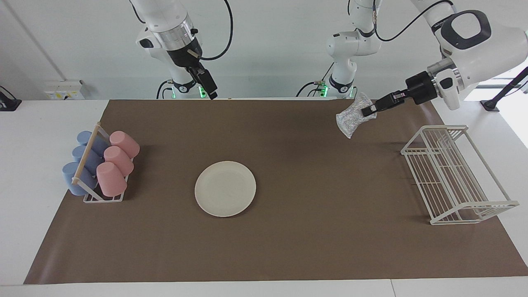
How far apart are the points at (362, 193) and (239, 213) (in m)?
0.471
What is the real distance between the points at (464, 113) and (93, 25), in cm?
210.8
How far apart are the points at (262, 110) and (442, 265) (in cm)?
90.0
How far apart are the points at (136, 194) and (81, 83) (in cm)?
143.3
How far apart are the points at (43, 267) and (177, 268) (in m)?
0.418
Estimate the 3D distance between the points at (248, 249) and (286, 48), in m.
1.368
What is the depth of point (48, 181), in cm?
96.4
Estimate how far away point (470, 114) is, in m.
1.227
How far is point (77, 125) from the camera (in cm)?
112.9
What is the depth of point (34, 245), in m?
0.828
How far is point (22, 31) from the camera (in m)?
1.542
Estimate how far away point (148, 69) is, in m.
1.825
